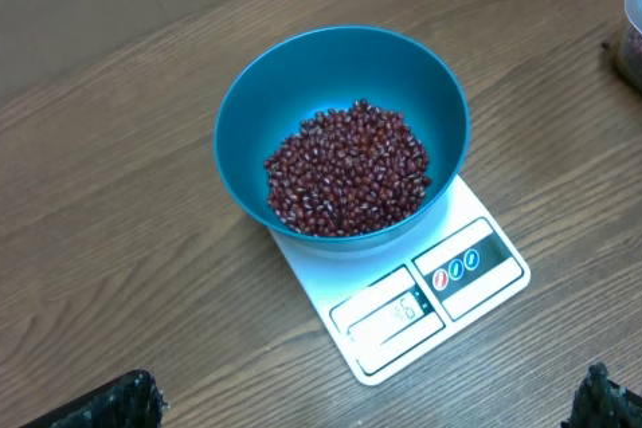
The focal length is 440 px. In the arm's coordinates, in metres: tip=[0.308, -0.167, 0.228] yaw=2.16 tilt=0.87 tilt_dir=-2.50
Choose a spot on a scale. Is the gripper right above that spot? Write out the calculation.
Scale: at (458, 262)
Spot straight below the gripper: (389, 423)
Gap right in the image ~ 0.053 m
Gap up in the image ~ 0.113 m
Image right, in the arm's axes = (cos(yaw), sin(yaw)) = (cos(2.16), sin(2.16)) = (-0.556, 0.831)
Image up, in the arm's axes = (-sin(yaw), cos(yaw)) = (-0.831, -0.556)
Move = gap right * image right + gap up * image up = 0.053 * (-0.556, 0.831) + 0.113 * (-0.831, -0.556) = (-0.123, -0.019) m
New position = tip + move = (0.308, -0.167) + (-0.123, -0.019) = (0.185, -0.186) m
Distance to move = sqrt((-0.123)**2 + (-0.019)**2) = 0.124 m
Lined up (within 0.02 m)? 0.124 >= 0.02, so no
